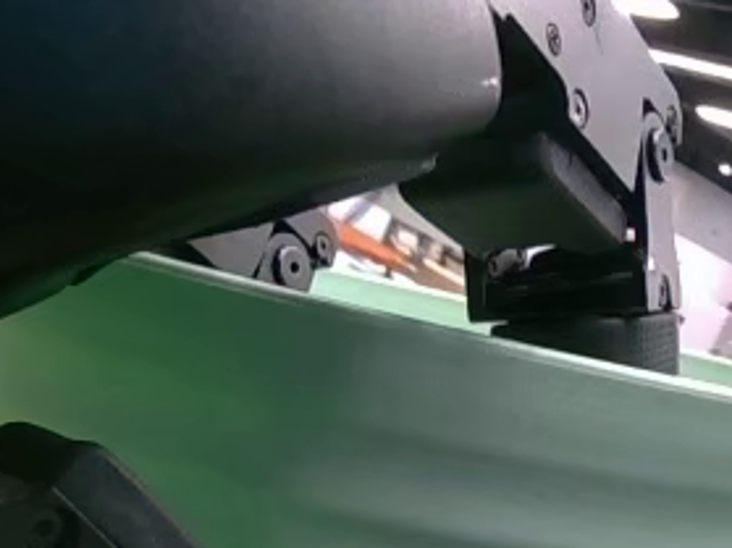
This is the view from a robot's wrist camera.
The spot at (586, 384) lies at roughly 0.098 meters from the camera.
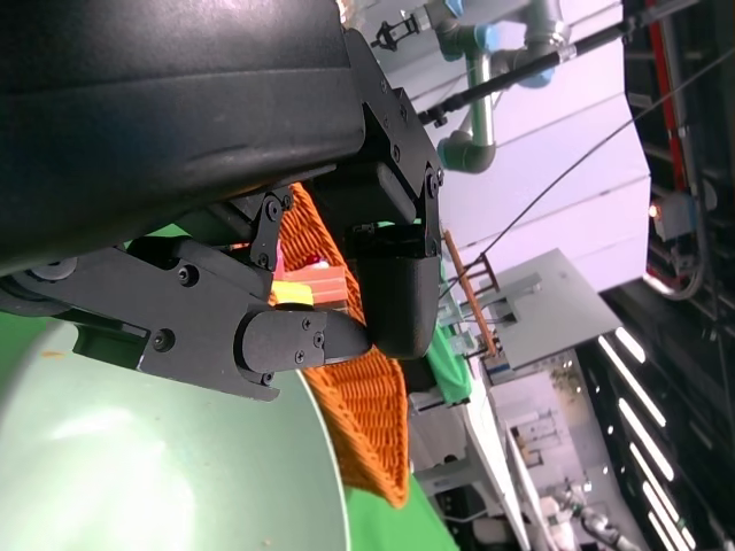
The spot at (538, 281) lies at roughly 1.489 meters from the camera.
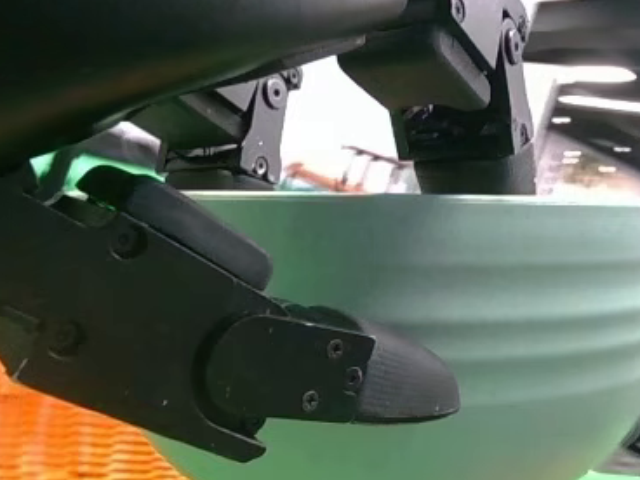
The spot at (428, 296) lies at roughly 0.152 meters from the camera.
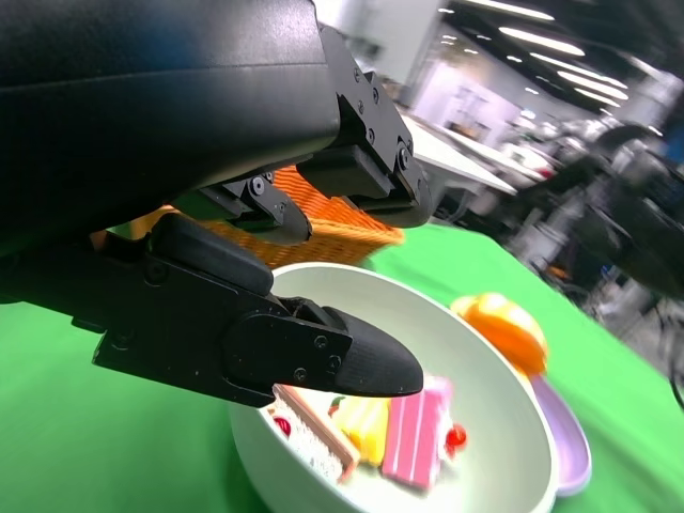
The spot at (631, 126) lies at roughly 1.815 meters from the camera.
